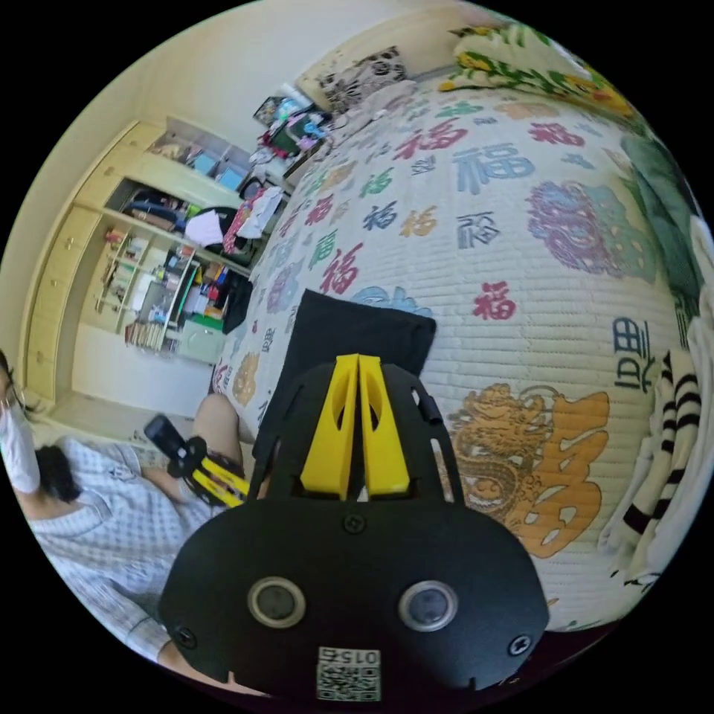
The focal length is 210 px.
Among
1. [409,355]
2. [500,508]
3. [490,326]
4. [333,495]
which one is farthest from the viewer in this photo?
[409,355]

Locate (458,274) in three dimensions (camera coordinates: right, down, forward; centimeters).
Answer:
(12.2, -10.4, 21.8)

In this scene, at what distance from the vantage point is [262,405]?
0.463 m

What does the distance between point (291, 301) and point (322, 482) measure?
1.596ft

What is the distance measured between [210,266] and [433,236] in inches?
97.42

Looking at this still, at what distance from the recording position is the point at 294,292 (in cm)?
48.7

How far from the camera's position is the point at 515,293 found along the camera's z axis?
170 millimetres

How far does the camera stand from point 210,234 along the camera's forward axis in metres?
1.265

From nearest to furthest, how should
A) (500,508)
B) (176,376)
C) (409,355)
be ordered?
1. (500,508)
2. (409,355)
3. (176,376)

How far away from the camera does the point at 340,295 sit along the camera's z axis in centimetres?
35.6

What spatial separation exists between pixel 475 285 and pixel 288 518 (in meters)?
0.254

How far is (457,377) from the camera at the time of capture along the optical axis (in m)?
0.198

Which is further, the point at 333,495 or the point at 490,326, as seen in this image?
the point at 490,326

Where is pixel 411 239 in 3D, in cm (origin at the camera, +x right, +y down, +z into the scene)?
(8.4, -18.3, 27.6)

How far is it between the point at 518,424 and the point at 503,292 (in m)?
0.132

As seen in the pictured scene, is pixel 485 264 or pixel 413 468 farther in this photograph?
pixel 485 264

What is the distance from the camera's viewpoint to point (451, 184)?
0.246m

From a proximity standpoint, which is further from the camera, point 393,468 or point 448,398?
point 448,398

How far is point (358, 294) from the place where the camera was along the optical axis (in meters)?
0.324

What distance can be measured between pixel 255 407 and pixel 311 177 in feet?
3.698

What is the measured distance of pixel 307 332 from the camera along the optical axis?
384 mm

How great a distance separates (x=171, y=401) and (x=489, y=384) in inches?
121.98

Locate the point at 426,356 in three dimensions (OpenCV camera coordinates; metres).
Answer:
(0.079, -0.005, 0.226)
